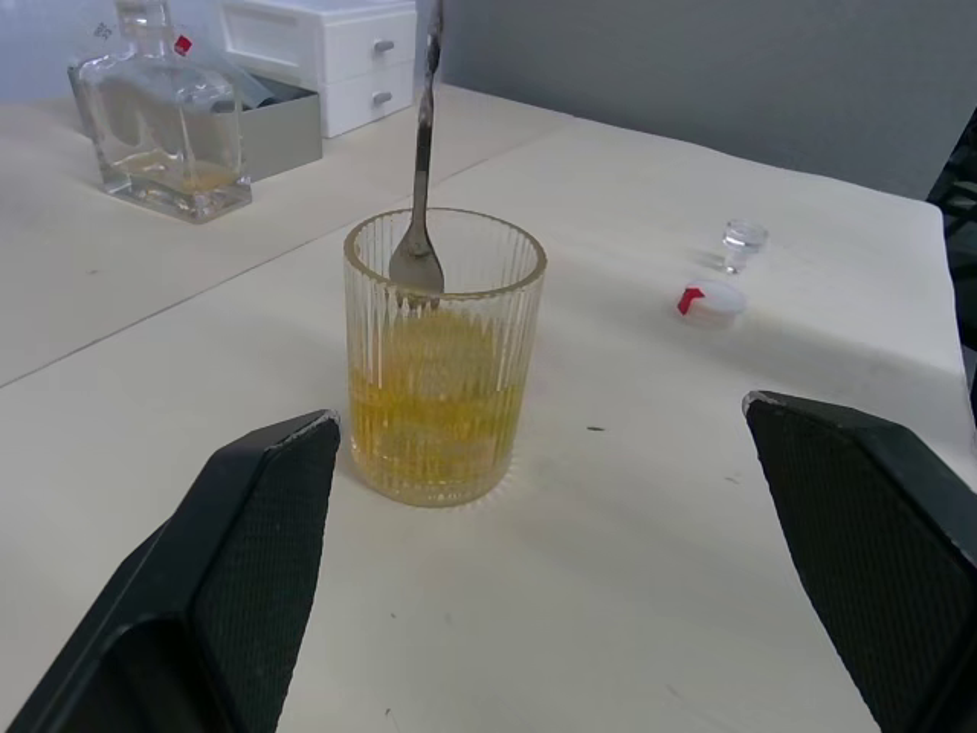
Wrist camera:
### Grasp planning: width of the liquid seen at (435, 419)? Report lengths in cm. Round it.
Just about 6 cm.

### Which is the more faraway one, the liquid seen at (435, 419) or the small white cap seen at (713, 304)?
The small white cap is farther.

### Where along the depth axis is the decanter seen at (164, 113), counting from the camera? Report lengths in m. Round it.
Approximately 0.38 m.

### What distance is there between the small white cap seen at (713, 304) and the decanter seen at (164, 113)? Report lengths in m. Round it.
It's about 0.36 m.

